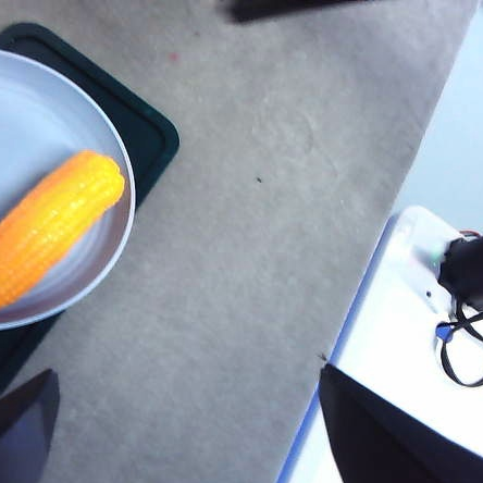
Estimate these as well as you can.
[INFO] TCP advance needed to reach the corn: 20.0cm.
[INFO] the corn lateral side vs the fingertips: Left.
